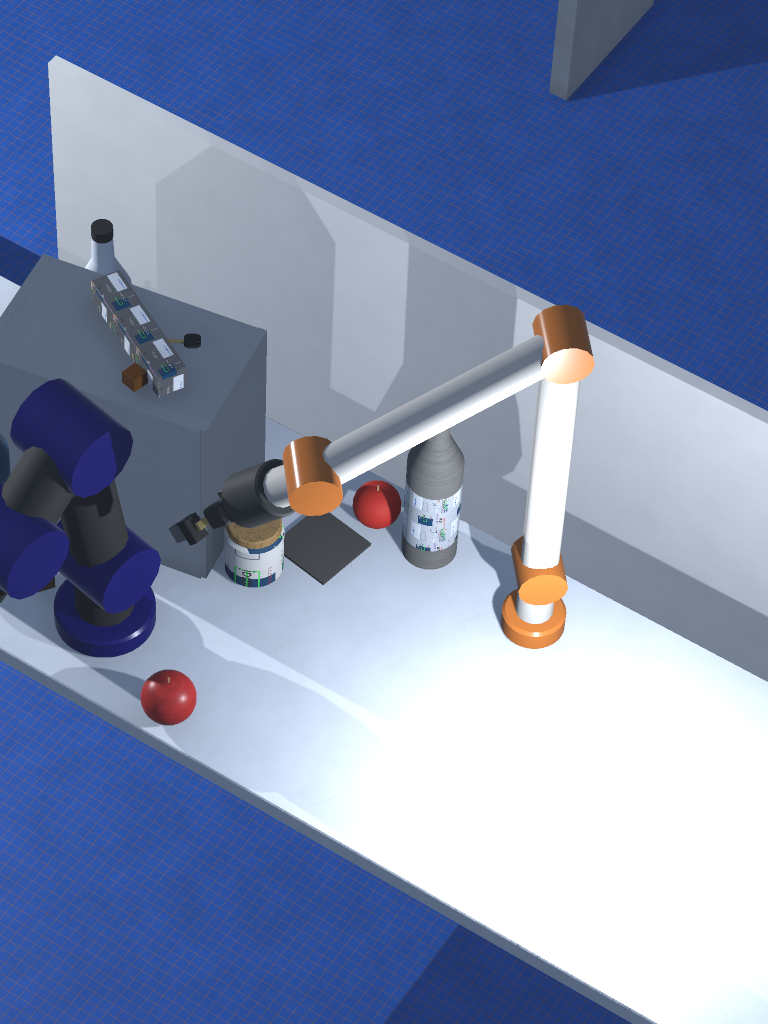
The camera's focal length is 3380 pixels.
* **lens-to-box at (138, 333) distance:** 4.38 m
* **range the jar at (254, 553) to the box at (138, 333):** 0.34 m
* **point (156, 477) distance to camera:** 4.44 m
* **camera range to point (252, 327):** 4.45 m
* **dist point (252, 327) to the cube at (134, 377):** 0.19 m
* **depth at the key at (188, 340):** 4.42 m
